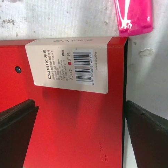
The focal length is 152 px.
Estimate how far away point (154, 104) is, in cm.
14.0
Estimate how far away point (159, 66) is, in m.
0.125
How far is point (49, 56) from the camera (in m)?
0.131
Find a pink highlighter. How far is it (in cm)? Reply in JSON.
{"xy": [133, 15], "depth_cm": 11.0}
